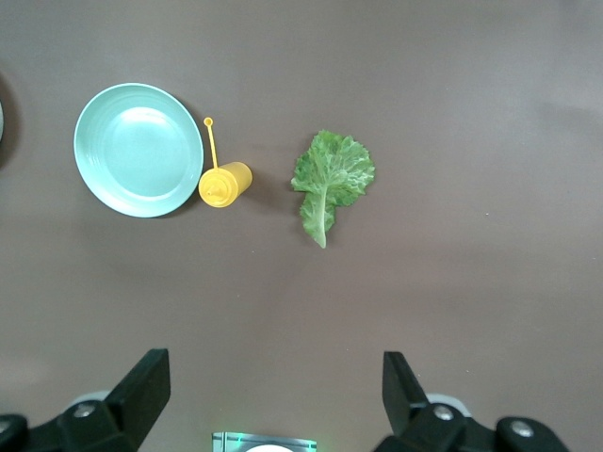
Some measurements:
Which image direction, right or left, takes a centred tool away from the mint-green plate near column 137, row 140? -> right
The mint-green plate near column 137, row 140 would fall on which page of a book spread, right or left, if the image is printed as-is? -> left
